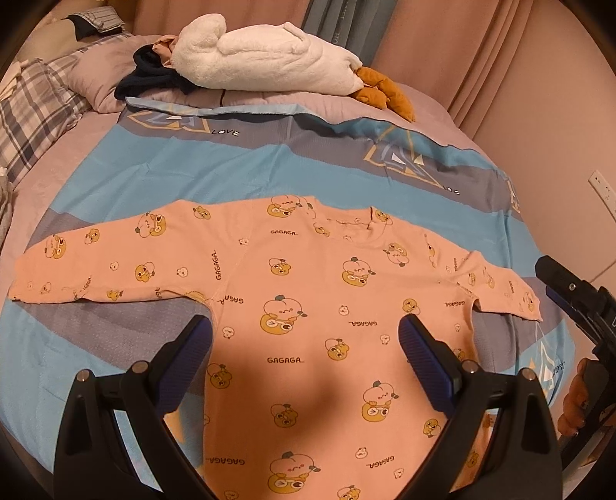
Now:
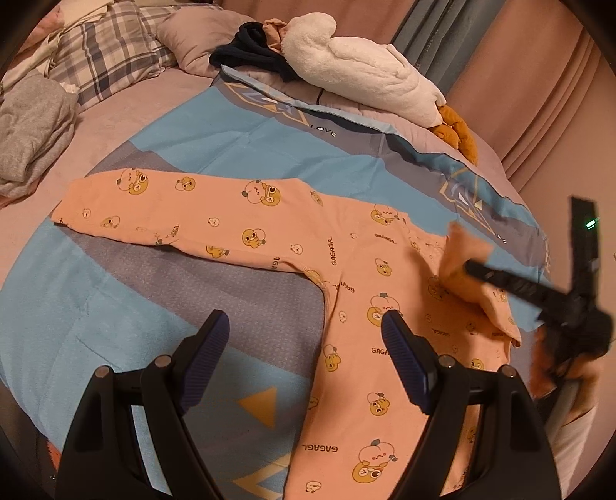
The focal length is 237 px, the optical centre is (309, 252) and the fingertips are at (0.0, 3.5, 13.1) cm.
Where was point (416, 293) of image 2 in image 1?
[325, 285]
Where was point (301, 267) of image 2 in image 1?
[182, 291]
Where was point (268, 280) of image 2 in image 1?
[159, 309]
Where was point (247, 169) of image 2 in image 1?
[142, 203]
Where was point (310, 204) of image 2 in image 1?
[193, 222]
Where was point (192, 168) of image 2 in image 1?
[99, 217]
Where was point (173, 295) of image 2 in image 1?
[92, 339]
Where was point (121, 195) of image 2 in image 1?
[49, 262]
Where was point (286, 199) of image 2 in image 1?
[171, 223]
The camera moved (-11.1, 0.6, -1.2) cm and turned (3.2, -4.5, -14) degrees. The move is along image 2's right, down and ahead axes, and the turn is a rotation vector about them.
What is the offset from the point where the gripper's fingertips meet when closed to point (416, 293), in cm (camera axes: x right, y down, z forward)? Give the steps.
Match in image 1: (325, 285)
Lens distortion: too large to triangulate
Depth by eye ≈ 28.0 cm
Right of the camera ≈ 13.8 cm
Down from the camera ≈ 5.4 cm
From the fingertips = (right, down, depth) − fingertips = (13.8, 5.4, 28.0) − (0.0, 3.5, 13.1) = (13.8, 1.9, 14.9) cm
Would closing now pinch that exact spot? no
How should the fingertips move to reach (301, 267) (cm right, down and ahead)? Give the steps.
Match in image 1: (182, 291)
Lens distortion: too large to triangulate
Depth by eye ≈ 23.4 cm
Right of the camera = (x − centre x) × depth ÷ focal length = (301 − 309) × 23.4 ÷ 237 = -0.8 cm
Down from the camera = (y − centre y) × depth ÷ focal length = (267 − 252) × 23.4 ÷ 237 = 1.5 cm
From the fingertips = (right, down, depth) − fingertips = (-0.8, 1.5, 23.4) − (0.0, 3.5, 13.1) = (-0.8, -2.0, 10.3) cm
Would closing now pinch that exact spot? no
